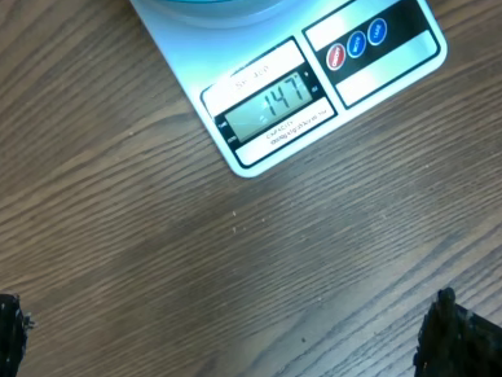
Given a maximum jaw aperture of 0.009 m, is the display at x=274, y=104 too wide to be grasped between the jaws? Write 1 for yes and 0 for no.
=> 1
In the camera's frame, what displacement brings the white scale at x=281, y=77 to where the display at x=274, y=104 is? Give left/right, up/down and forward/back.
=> 0.004 m left / 0.016 m down / 0.002 m forward
